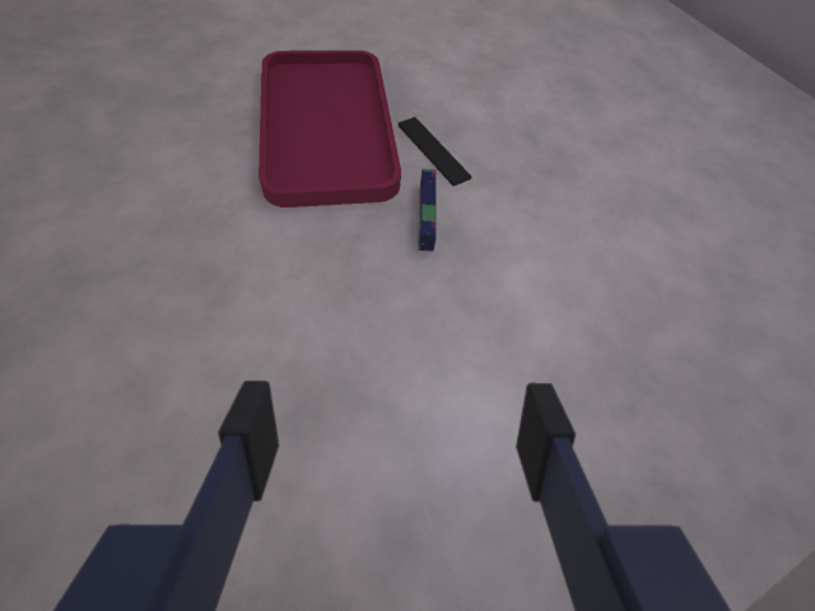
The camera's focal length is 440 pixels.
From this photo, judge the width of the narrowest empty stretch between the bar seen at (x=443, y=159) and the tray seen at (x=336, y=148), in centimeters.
0.9
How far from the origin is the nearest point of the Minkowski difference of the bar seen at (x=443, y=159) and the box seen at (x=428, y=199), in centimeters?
1.5
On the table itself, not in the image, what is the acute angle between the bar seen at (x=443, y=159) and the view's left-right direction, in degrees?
58
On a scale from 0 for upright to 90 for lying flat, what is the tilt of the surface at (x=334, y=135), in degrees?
90
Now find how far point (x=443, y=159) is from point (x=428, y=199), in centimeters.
7.4
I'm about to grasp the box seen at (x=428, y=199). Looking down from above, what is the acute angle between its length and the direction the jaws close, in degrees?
88
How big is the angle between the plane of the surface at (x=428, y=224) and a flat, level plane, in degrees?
0
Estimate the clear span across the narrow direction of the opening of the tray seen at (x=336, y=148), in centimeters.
11.2
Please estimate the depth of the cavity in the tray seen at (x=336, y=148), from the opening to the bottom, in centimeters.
1.1
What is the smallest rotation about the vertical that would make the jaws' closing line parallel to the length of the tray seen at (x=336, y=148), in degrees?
81
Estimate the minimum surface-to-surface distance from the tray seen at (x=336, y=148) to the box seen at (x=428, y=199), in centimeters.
1.8
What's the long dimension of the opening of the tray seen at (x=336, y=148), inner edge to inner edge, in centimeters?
20.2
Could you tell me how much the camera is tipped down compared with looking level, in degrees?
58
